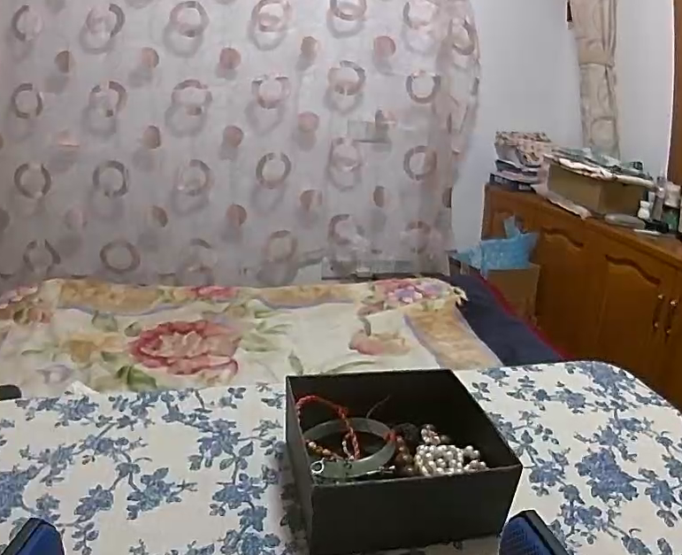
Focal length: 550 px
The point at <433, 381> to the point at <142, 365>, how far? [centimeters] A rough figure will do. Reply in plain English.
Straight line: 84 cm.
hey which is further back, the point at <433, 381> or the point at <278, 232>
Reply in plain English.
The point at <278, 232> is the more distant one.
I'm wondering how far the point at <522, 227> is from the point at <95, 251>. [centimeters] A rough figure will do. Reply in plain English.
That's roughly 174 cm.
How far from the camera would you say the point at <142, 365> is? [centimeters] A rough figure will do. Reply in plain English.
The camera is 108 cm from the point at <142, 365>.
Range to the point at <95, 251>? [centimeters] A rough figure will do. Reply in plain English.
That's 205 cm.
